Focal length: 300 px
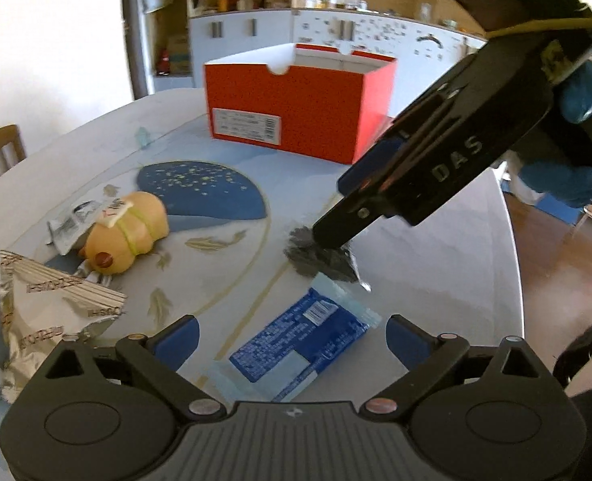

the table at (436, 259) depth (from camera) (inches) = 9.0
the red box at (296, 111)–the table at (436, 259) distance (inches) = 8.5
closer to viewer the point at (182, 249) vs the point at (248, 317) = point at (248, 317)
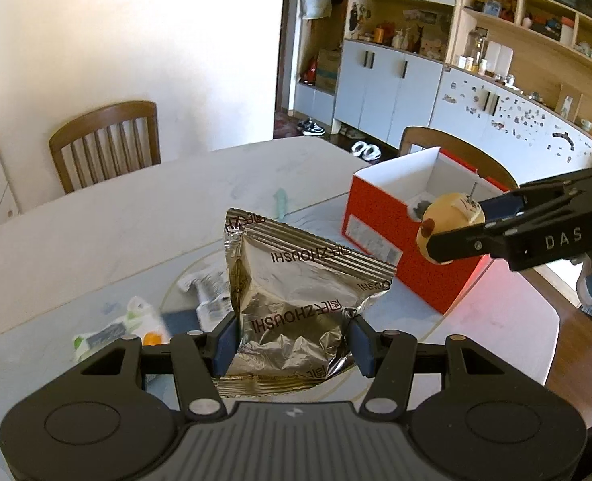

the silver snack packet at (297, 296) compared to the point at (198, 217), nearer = silver snack packet at (297, 296)
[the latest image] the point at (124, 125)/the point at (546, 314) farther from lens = point at (124, 125)
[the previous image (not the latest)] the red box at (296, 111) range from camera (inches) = 12.5
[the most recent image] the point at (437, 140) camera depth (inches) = 34.6
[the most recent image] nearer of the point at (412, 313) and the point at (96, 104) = point at (412, 313)
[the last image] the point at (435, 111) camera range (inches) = 70.8
